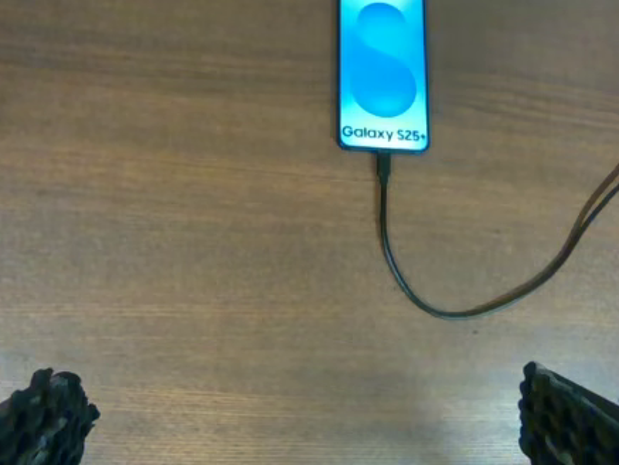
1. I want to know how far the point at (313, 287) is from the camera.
Roughly 347 mm.
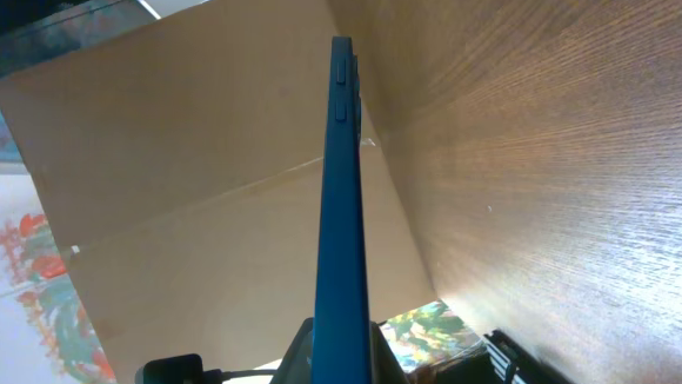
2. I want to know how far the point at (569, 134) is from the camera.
Roughly 246 mm.
